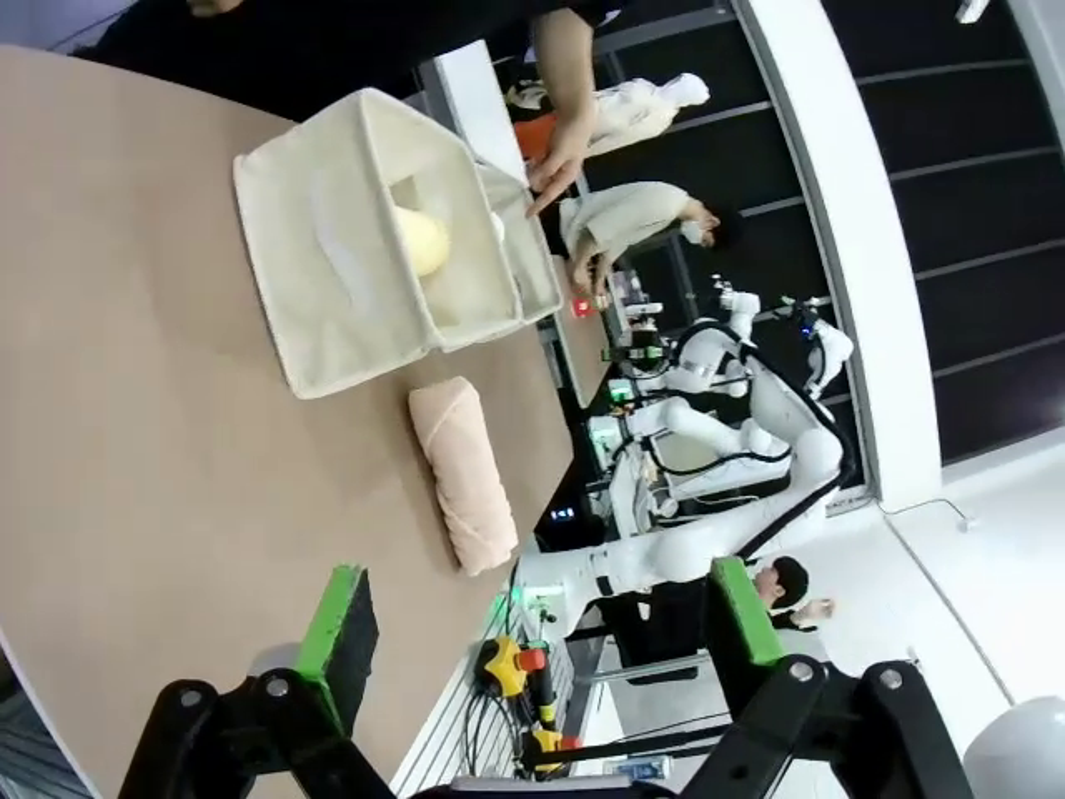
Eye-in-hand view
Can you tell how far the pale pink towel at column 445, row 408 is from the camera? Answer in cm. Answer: 61.7 centimetres
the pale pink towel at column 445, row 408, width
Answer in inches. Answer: 2.7 inches
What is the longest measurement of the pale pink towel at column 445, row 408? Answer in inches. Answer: 8.1 inches
